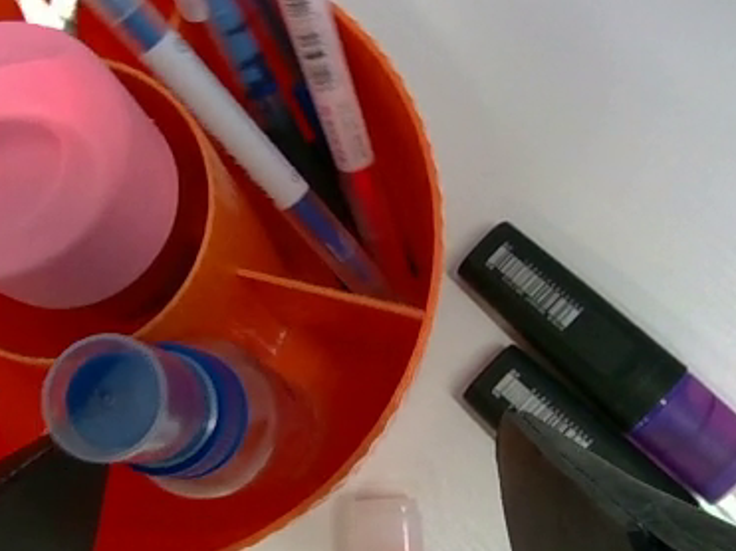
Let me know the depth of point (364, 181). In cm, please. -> 18.0 centimetres.
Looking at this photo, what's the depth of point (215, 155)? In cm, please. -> 15.3 centimetres.
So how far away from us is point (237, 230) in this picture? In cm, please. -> 16.2 centimetres.
